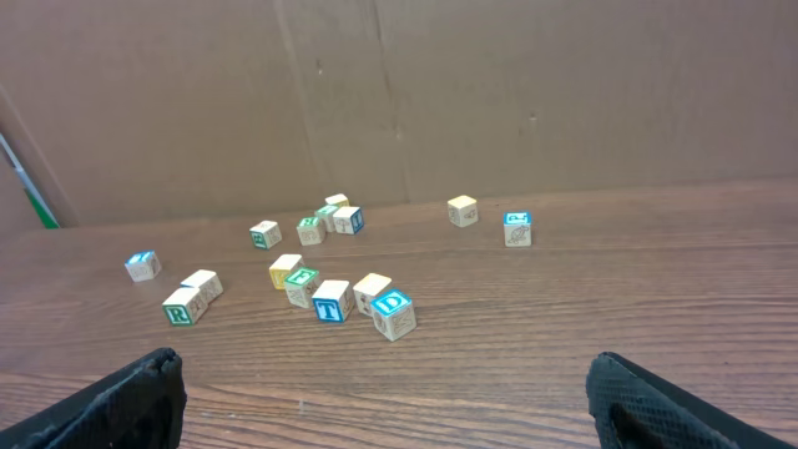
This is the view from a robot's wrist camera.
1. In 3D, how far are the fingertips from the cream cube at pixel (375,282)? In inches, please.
approx. 12.4 inches
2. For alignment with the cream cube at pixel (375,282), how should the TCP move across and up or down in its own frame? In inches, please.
left by 0.8 inches, down by 6.0 inches
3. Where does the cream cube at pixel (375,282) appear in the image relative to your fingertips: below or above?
above
